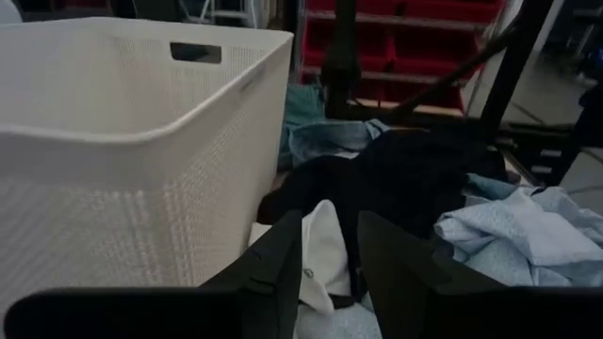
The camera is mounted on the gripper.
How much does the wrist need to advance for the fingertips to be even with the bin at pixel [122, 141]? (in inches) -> 0.9 inches.
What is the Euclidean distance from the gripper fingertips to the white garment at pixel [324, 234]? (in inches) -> 7.1 inches.
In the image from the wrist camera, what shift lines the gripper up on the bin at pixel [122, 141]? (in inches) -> 3.3 inches to the left, 1.0 inches up.
